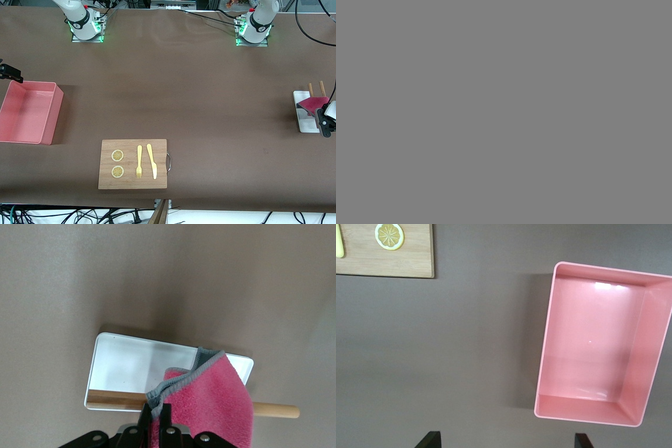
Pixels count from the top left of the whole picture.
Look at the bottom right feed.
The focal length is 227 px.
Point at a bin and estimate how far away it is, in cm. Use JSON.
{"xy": [657, 347], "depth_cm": 46.8}
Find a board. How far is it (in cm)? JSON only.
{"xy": [406, 262], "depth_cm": 49.7}
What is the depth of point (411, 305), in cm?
52.8
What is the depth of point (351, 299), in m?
0.525
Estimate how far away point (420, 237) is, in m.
0.484
